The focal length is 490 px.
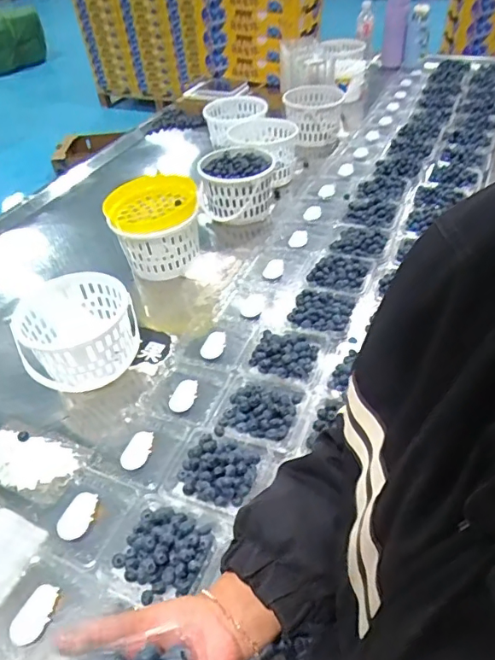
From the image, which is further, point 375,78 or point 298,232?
point 375,78

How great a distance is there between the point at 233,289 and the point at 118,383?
0.295 meters

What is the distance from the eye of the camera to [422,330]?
25.9cm

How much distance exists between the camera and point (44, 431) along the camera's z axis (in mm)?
755

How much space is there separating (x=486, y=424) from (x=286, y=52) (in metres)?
1.856

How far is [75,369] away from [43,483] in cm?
17.6

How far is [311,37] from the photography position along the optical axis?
73.26 inches

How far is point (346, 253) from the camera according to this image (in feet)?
3.223

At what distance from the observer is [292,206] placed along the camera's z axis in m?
1.216

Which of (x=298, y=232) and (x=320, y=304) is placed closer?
(x=320, y=304)

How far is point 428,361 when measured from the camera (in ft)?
0.807

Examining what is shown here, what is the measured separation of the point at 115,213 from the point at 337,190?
0.566m

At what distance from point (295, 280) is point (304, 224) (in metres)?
0.232

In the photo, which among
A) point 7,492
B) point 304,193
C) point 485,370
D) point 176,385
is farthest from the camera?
point 304,193

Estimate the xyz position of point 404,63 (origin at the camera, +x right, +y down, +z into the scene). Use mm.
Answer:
(639, -1086, 2017)

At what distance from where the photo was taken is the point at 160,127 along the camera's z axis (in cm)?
154.7

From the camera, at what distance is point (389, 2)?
2.169 meters

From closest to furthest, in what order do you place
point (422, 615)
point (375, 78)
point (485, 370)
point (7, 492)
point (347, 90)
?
point (422, 615), point (485, 370), point (7, 492), point (347, 90), point (375, 78)

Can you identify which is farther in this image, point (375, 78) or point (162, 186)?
point (375, 78)

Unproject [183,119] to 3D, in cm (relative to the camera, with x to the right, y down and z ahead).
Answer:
(-19.6, -65.1, 153.1)

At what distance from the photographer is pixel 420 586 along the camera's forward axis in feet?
0.611

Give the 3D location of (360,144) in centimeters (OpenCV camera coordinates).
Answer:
(34.4, -56.3, 150.3)

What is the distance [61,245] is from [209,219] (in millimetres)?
348
